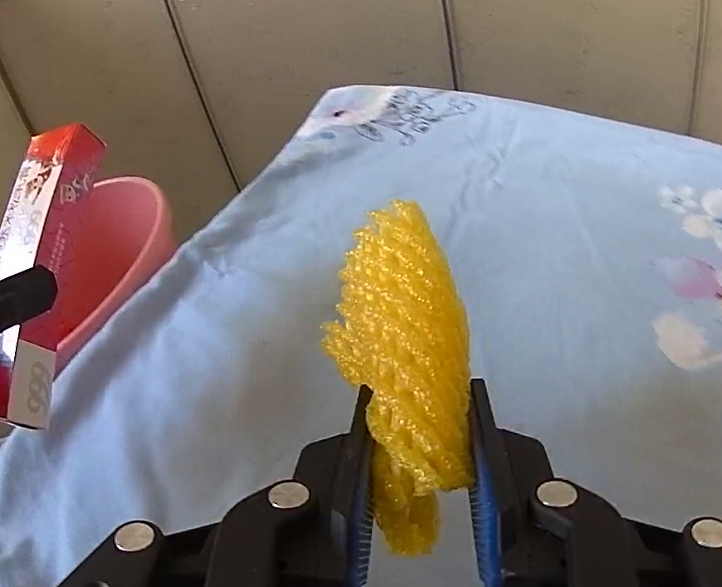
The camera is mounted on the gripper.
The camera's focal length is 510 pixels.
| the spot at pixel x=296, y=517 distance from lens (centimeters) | 7.7 |
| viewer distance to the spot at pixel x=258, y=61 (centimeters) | 70.4 |
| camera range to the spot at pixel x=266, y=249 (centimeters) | 31.3 |
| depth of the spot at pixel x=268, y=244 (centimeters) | 31.7 |
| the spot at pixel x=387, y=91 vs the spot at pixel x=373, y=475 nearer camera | spot at pixel x=373, y=475 |
